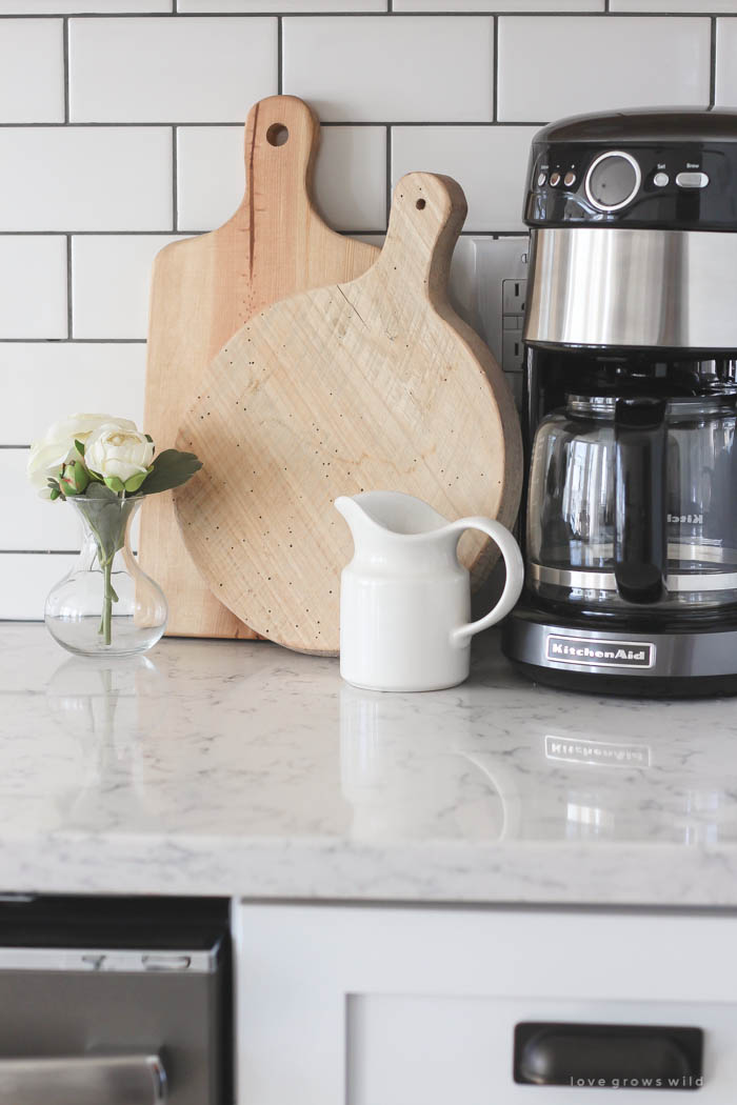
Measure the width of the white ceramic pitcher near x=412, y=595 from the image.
11.8 cm
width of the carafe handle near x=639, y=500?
2.9 cm
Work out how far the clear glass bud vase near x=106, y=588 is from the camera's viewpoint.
116.1 cm
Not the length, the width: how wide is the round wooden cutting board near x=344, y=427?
22.6 cm
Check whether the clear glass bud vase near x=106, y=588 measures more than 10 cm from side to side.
no
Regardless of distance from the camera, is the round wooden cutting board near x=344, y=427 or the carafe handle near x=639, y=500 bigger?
the round wooden cutting board
